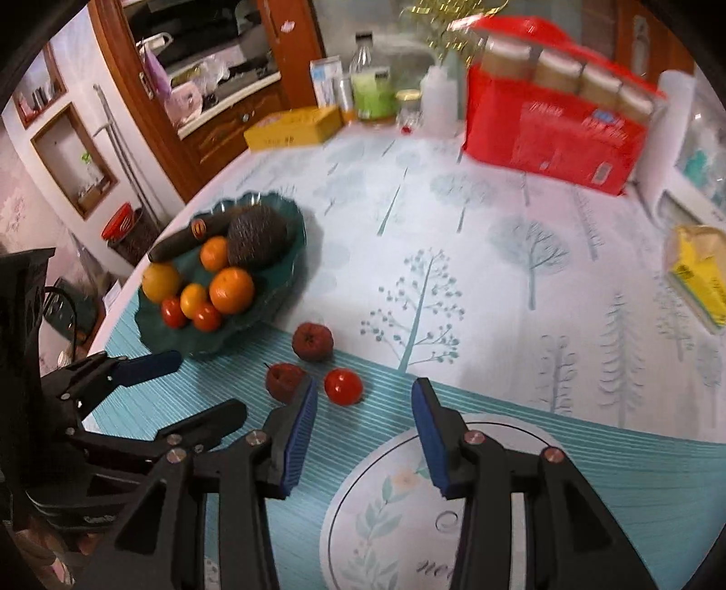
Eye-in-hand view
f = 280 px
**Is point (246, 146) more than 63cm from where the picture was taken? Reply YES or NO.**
YES

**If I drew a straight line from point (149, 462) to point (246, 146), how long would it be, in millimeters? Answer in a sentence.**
As the crow flies, point (149, 462) to point (246, 146) is 1597mm.

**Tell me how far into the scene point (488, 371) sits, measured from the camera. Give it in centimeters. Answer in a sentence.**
From where the picture was taken, point (488, 371) is about 19.6cm away.

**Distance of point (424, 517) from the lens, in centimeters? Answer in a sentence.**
The estimated depth of point (424, 517) from the camera is 14.9cm.

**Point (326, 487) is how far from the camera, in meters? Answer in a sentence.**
Point (326, 487) appears at a camera distance of 0.170m.

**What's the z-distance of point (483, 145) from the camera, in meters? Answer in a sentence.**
The camera is separated from point (483, 145) by 0.309m.

